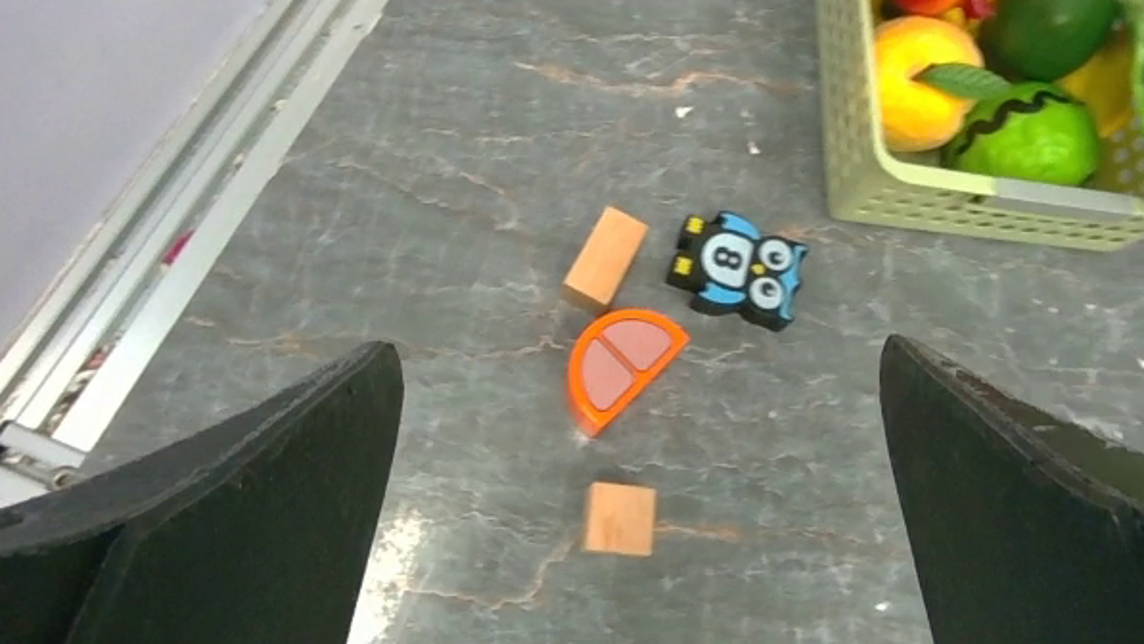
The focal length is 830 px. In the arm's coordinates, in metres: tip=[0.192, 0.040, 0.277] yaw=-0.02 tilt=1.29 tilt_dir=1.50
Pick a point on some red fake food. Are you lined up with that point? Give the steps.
Red fake food: pixel (627, 347)
Going straight down, the gripper lands at: (539, 517)
Offset right in the image ≈ 0.037 m
Offset up in the image ≈ 0.075 m
Image right, in the arm's axes = (cos(yaw), sin(yaw)) = (cos(-0.02), sin(-0.02)) = (1.000, -0.020)
Image up, in the arm's axes = (-sin(yaw), cos(yaw)) = (0.020, 1.000)
Move = offset right · image right + offset up · image up = 0.037 · (1.000, -0.020) + 0.075 · (0.020, 1.000) = (0.038, 0.074) m
New position = tip + move = (0.192, 0.040) + (0.038, 0.074) = (0.230, 0.114) m
Length of the move = √(0.038² + 0.074²) = 0.083 m
Lined up (within 0.02 m)? 0.083 ≥ 0.02, so no
